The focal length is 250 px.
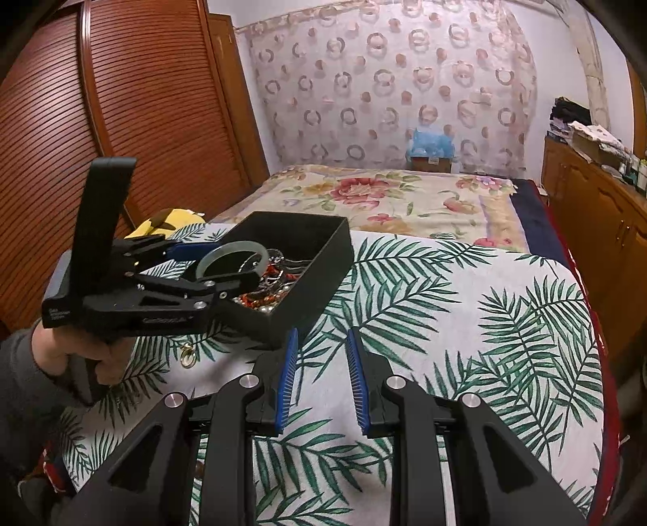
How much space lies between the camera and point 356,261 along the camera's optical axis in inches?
10.81

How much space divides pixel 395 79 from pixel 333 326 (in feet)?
6.487

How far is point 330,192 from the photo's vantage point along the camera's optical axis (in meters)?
1.148

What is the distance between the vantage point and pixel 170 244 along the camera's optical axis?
202 millimetres

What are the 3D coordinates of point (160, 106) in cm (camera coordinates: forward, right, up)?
(71.9, -69.5, 71.6)

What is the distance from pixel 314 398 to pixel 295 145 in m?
2.283

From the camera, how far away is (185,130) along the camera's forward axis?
2.906 feet

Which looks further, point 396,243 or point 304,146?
point 304,146

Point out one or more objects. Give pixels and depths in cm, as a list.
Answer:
- palm-leaf cloth (485,324): 17.6 cm

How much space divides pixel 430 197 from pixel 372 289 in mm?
909

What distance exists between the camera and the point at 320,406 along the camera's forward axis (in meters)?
0.161

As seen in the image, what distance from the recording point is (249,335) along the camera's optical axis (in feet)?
0.702

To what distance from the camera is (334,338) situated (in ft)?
0.668

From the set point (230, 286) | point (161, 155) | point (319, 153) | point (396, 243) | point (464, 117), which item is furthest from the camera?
point (319, 153)

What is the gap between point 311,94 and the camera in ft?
5.499

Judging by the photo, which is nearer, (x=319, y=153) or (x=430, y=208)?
(x=430, y=208)

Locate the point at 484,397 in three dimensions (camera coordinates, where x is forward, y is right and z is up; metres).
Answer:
(0.133, 0.115, -0.088)

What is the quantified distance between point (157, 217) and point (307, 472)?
80.9cm
